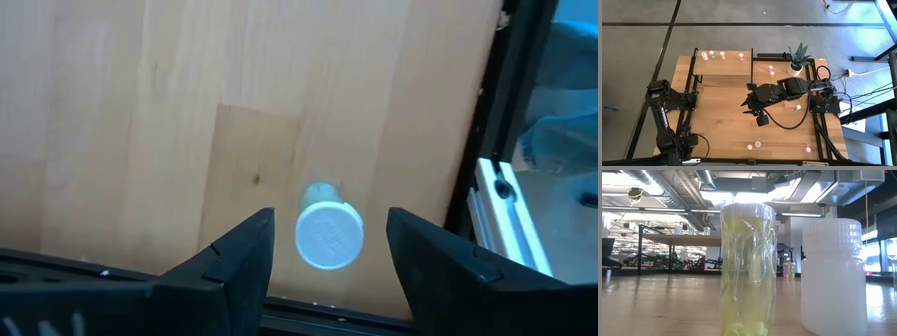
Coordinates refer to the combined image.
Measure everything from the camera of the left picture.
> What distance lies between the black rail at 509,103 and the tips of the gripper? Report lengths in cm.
about 14 centimeters
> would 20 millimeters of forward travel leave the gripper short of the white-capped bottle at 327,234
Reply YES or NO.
NO
